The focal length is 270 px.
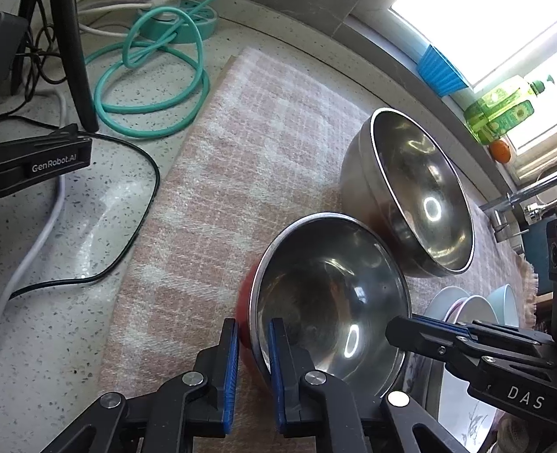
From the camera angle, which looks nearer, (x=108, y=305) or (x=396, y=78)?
(x=108, y=305)

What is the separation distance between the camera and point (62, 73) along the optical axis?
0.607ft

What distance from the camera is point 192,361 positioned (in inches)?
5.32

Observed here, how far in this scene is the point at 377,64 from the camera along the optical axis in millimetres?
399

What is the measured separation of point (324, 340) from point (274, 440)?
78 millimetres

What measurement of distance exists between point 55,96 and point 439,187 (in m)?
0.392

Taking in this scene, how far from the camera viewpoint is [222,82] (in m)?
0.215

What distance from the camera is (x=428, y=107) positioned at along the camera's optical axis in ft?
1.461

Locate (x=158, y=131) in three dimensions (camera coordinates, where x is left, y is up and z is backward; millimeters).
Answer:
(100, 85, -206)

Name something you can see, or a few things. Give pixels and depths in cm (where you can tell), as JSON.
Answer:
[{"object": "teal hose", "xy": [154, 74], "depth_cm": 23.7}, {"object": "small steel bowl", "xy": [329, 298], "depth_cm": 16.5}, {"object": "green bottle", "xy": [505, 105]}, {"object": "pink checked cloth", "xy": [241, 149], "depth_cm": 20.4}, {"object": "larger steel bowl", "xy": [421, 193], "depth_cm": 23.7}, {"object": "tap", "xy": [544, 193]}]

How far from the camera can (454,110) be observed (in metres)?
0.453

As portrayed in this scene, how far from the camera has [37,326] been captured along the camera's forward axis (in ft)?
0.378

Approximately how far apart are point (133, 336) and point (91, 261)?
0.068m

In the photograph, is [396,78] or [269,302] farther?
[396,78]

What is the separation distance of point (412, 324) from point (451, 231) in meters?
0.133

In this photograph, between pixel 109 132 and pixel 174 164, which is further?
pixel 109 132

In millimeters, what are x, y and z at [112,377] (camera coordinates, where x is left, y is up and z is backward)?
(88, -79, -107)

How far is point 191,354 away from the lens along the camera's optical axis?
137mm
